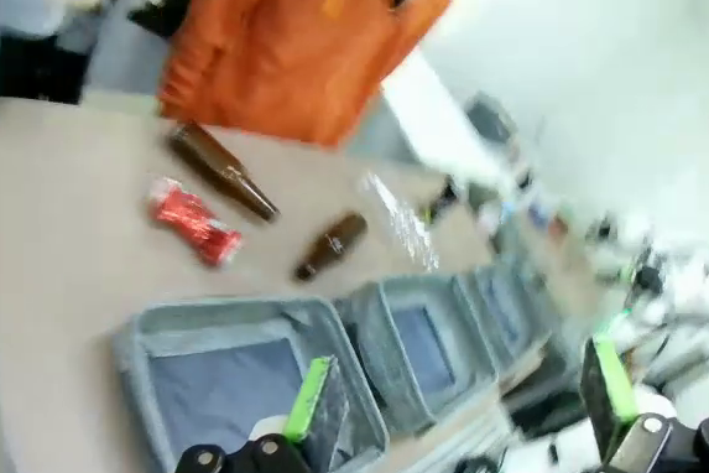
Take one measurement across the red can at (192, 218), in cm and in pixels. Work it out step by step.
Actual span ≈ 5.1 cm
Edge pixels: (179, 235), (205, 204)
Apparent span = √((205 − 179)² + (235 − 204)²) = 40 px
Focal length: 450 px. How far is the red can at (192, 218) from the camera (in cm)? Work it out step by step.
Distance = focal length × actual span ÷ apparent span = 450 × 5.1 ÷ 40 = 57.4 cm
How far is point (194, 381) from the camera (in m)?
0.452
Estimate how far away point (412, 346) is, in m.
0.768
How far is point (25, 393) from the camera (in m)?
0.305
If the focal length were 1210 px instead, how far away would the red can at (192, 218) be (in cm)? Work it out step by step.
Distance = focal length × actual span ÷ apparent span = 1210 × 5.1 ÷ 40 = 154.3 cm
